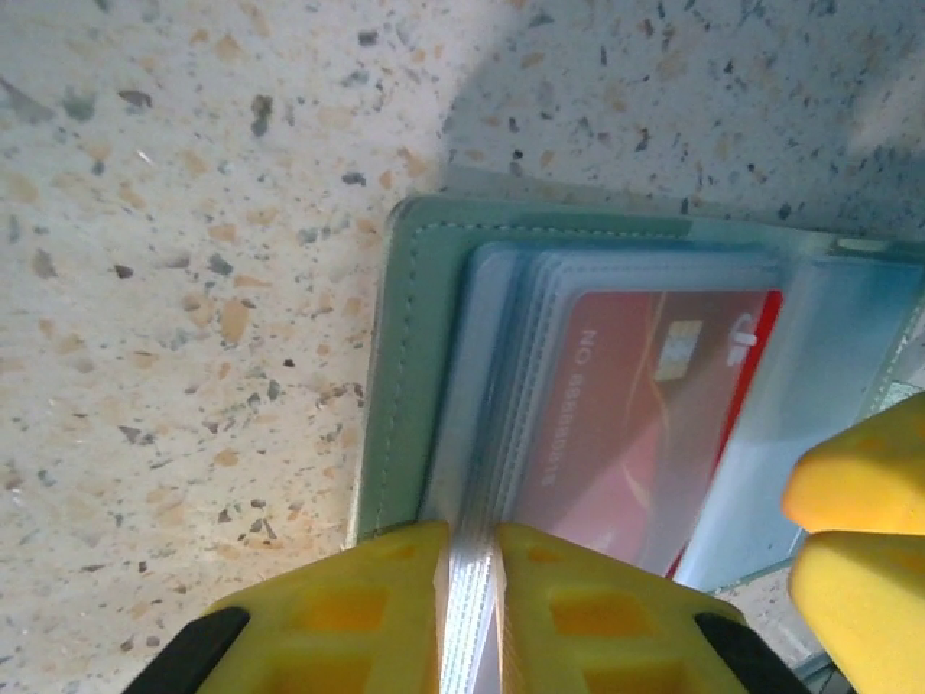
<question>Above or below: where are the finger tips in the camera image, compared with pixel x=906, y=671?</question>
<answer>Above.</answer>
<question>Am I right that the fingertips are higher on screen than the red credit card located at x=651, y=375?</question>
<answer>No.</answer>
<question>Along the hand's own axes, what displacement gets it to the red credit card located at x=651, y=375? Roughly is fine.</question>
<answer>Right by 0.03 metres, up by 0.02 metres, forward by 0.02 metres.</answer>
